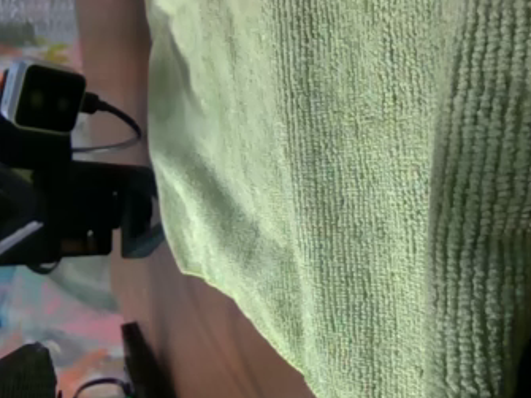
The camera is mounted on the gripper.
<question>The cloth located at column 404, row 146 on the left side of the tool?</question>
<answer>no</answer>
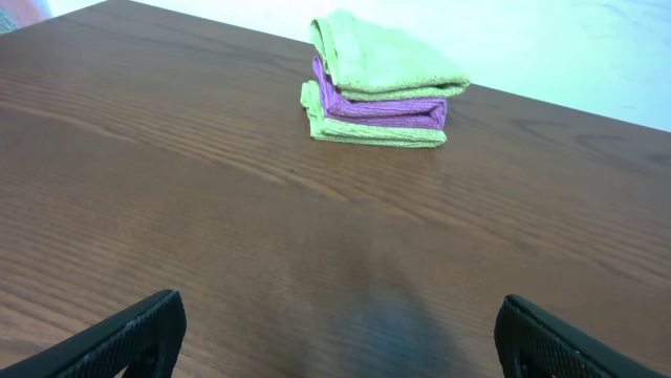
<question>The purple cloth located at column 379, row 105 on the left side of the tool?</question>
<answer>no</answer>
